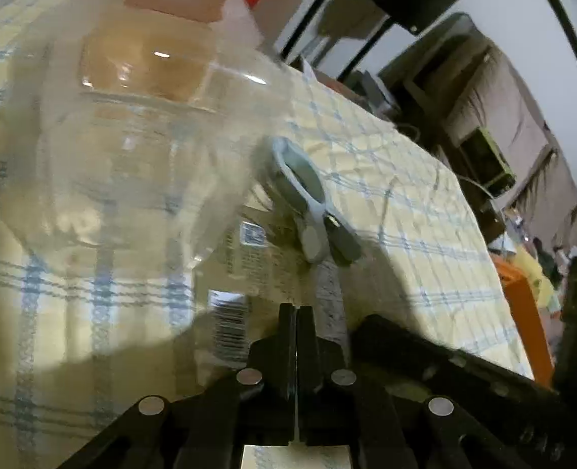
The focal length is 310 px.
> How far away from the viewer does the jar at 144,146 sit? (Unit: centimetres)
14 cm
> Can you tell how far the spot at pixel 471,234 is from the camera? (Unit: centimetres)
33 cm
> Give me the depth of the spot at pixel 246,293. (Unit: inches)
5 in
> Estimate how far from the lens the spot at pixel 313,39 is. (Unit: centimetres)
92 cm
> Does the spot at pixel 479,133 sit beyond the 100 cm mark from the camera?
No
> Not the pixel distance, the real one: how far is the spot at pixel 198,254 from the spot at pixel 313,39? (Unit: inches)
41 in
